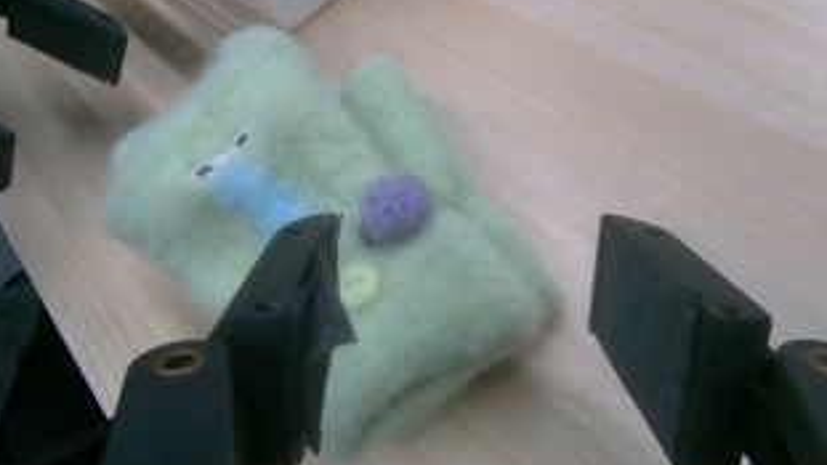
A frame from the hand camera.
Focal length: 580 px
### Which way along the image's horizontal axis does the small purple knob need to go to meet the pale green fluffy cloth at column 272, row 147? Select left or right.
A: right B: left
B: left

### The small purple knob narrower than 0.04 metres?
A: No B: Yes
B: Yes

